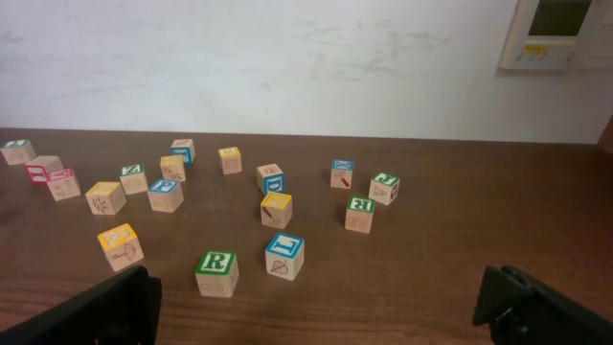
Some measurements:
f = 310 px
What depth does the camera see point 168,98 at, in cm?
62.2 centimetres
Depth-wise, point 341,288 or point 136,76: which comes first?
point 341,288
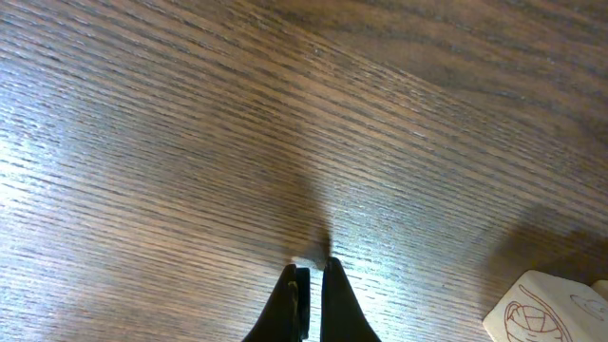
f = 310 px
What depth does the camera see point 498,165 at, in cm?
9.1 centimetres
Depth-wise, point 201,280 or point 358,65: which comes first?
point 358,65
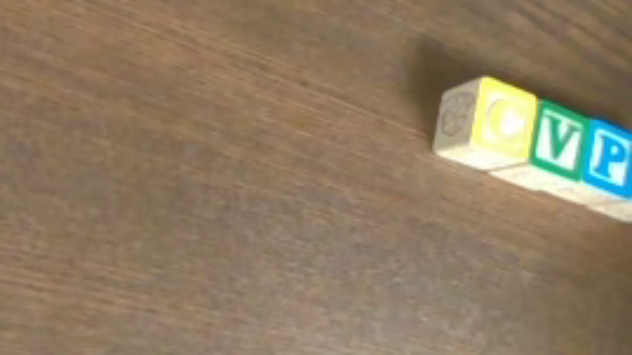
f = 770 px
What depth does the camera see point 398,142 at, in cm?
33.1 centimetres
